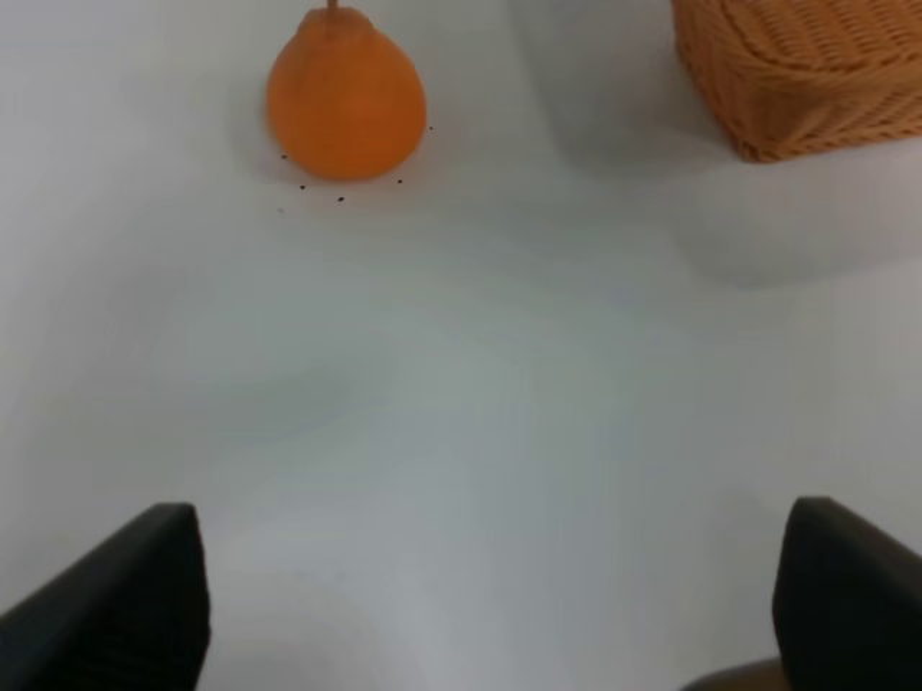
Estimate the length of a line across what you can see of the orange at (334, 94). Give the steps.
True size: about 8.0 cm
Edges: (284, 49), (405, 158)
Size in pixels = sqrt((405 - 284)^2 + (158 - 49)^2) = 163 px
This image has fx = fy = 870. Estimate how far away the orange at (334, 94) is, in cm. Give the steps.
Distance from the camera = focal length * true size / size in pixels = 870 * 8.0 / 163 = 42.7 cm
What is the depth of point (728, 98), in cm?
44.7
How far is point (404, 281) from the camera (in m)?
0.442
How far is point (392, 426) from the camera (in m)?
0.398
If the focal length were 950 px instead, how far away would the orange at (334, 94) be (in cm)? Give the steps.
Distance from the camera = focal length * true size / size in pixels = 950 * 8.0 / 163 = 46.6 cm
